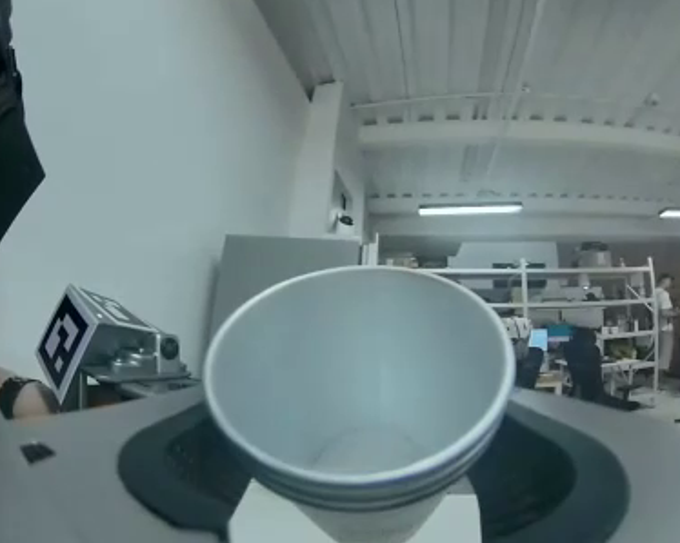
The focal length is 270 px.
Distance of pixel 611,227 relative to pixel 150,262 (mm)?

5080 millimetres

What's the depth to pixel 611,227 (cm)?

291.4 centimetres

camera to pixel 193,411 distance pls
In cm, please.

6.8 centimetres

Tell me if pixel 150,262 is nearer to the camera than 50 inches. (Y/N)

Y

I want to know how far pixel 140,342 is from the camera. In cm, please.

19.4 centimetres

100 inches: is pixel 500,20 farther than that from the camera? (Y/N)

N

